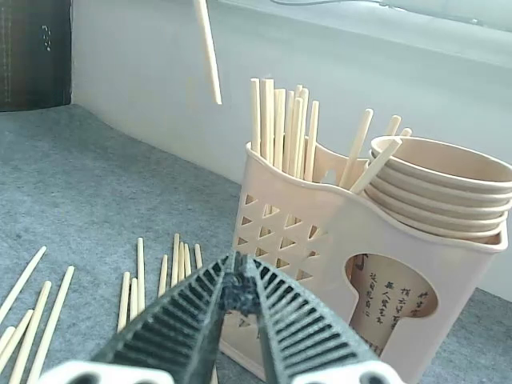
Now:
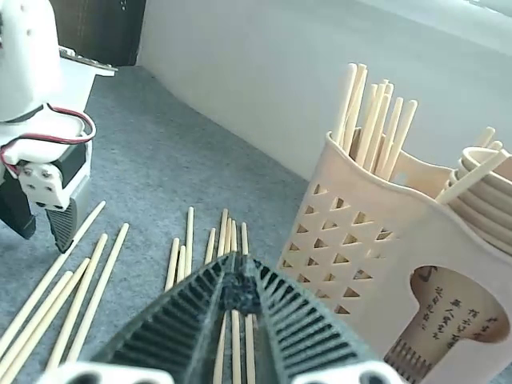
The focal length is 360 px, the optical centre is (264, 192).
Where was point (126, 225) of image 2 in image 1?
[70, 268]
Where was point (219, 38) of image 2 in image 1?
[150, 66]
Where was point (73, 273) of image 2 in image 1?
[15, 328]
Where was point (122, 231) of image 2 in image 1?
[67, 275]
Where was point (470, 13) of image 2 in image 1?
[377, 12]
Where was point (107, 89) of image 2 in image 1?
[42, 132]
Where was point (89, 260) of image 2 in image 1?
[32, 311]
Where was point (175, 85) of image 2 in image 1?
[114, 118]
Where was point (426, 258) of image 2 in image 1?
[354, 247]
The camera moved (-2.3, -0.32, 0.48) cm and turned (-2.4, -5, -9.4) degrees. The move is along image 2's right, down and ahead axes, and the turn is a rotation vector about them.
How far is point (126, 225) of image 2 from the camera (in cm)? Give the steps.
In image 1: (70, 268)
Lens distortion: small
Without the rotation = (70, 268) rotated by (2.4, 5, 9.4) degrees = (102, 221)
Shift in x = 102 - 126 = -24 px
Pixels from centre = 102 - 264 = -162 px
Depth = (focal length * move right - pixels from centre * move ahead) / shift = (360 * (-2.3) - (-162) * 0.48) / (-24) = (-828 - (-77.76)) / (-24) = -750.24 / (-24) = 31.3 cm
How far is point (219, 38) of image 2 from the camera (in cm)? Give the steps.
In image 1: (150, 66)
Lens distortion: small
Without the rotation = (150, 66) rotated by (2.4, 5, 9.4) degrees = (205, 37)
Shift in x = 205 - 219 = -14 px
Pixels from centre = 205 - 264 = -59 px
Depth = (focal length * move right - pixels from centre * move ahead) / shift = (360 * (-2.3) - (-59) * 0.48) / (-14) = (-828 - (-28.32)) / (-14) = -799.68 / (-14) = 57.1 cm
